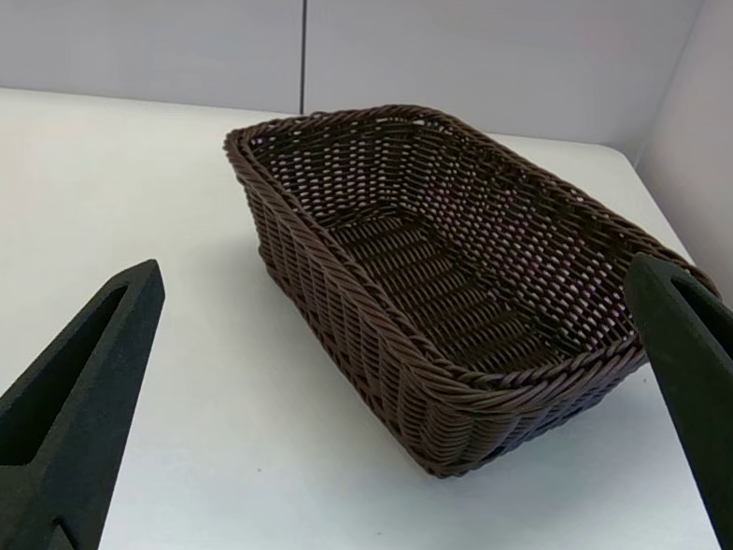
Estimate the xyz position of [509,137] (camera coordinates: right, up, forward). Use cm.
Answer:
(15.9, 15.3, 69.0)

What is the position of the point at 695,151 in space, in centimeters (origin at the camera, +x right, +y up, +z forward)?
(31.4, 11.7, 59.6)

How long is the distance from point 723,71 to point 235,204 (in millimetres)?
452

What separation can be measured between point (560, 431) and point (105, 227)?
14.70 inches

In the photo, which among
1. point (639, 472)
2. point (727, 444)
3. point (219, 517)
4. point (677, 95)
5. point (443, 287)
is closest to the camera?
point (727, 444)

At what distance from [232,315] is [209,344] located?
3.2 cm

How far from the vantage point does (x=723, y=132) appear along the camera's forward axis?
0.55 metres

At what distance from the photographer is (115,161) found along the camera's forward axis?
56.9 cm

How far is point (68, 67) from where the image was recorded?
2.188 feet

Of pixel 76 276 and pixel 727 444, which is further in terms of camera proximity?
pixel 76 276

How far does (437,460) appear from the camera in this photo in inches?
11.97

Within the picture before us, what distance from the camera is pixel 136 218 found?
496 mm

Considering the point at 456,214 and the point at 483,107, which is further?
the point at 483,107

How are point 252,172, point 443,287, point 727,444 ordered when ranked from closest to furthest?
point 727,444, point 252,172, point 443,287

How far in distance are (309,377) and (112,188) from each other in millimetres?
285

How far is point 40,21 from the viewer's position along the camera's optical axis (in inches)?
25.05

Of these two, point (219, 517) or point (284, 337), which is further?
point (284, 337)

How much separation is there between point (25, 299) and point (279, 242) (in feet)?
0.60

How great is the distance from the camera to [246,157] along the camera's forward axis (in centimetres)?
39.8

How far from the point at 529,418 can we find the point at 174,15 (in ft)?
1.82

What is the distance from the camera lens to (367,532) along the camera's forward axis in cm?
29.3

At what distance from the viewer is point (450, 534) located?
0.30 metres

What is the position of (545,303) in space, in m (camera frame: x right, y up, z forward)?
(0.121, -0.019, 0.415)
